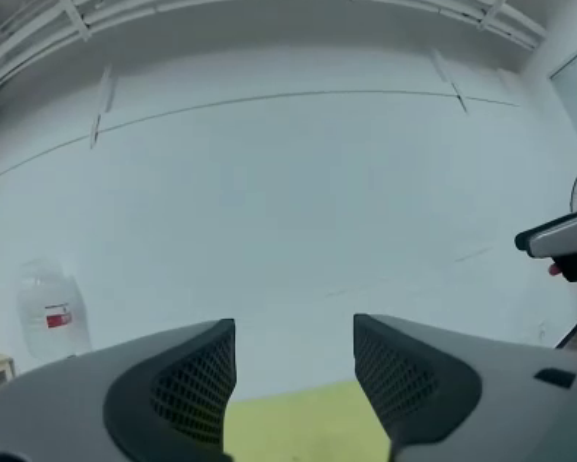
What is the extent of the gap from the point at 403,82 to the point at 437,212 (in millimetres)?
901

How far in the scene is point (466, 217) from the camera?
104.2 cm

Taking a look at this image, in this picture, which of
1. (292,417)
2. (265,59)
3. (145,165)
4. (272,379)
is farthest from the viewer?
(265,59)

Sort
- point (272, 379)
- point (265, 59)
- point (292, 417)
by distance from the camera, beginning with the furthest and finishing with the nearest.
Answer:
point (265, 59) → point (272, 379) → point (292, 417)

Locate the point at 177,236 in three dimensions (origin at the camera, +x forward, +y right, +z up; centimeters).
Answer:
(95.5, -51.1, -2.8)

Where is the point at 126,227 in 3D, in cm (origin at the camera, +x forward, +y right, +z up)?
(94.7, -79.8, 0.8)

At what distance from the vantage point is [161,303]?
0.905m

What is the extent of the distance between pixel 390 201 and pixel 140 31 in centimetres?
222.2

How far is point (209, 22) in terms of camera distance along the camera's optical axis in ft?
3.913

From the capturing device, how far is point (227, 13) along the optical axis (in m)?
1.218

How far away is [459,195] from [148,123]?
1.820 m

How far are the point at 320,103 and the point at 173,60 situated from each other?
3.390 ft

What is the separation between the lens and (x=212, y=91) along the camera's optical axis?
108.8 centimetres

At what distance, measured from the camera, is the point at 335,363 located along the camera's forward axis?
893mm

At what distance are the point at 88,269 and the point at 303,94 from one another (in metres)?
1.495

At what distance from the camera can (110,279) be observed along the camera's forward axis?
0.904m

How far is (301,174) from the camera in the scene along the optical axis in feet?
3.374

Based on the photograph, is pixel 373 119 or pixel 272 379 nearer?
pixel 272 379

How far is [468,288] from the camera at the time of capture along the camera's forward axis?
38.30 inches

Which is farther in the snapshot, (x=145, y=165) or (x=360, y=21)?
(x=360, y=21)

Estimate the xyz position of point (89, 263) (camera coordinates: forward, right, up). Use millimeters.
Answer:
(907, -1014, -185)

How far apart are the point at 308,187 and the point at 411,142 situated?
0.675 m
